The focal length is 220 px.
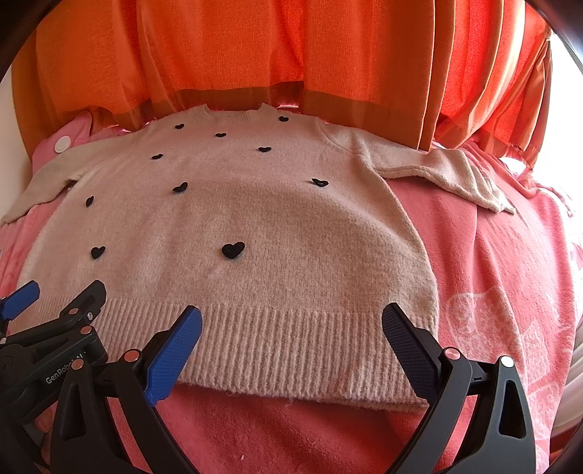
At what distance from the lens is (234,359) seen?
12.1 cm

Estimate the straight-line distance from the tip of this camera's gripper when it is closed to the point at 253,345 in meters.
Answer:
0.04

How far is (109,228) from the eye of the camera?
0.17 m

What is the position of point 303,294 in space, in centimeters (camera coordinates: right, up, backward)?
(0.8, -3.3, -15.3)

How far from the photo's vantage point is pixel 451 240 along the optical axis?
0.21 meters

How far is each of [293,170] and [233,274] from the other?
0.16 meters

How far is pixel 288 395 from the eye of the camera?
0.361 feet

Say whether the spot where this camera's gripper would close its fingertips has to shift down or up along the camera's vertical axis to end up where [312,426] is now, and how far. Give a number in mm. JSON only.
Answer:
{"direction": "down", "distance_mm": 69}

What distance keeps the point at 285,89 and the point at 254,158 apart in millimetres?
259

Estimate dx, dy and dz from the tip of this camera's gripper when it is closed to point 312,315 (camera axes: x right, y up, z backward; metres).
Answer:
(0.012, -0.009, -0.014)

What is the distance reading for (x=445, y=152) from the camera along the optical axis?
0.34m

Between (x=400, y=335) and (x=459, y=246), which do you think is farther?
(x=459, y=246)

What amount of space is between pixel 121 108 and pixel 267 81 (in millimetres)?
326

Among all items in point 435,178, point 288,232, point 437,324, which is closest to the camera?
point 437,324

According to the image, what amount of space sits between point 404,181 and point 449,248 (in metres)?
0.12

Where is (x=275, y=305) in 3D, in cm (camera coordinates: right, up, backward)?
(-1.1, -4.0, -14.6)

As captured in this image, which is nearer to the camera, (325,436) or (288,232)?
(325,436)

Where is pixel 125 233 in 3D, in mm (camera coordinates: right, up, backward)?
(-158, 11, -174)

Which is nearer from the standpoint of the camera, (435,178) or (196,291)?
(196,291)

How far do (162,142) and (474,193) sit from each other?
531 mm

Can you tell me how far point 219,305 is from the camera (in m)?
0.14

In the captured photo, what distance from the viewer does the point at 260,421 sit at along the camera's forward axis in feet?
0.33

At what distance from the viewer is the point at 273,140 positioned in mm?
325

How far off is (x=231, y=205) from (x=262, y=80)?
335 millimetres

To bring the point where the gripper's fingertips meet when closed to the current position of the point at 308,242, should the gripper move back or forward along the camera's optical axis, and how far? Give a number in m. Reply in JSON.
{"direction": "forward", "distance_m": 0.052}

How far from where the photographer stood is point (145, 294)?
0.14 meters

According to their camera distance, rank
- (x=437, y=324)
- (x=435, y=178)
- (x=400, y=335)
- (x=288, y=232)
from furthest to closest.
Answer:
(x=435, y=178)
(x=288, y=232)
(x=437, y=324)
(x=400, y=335)
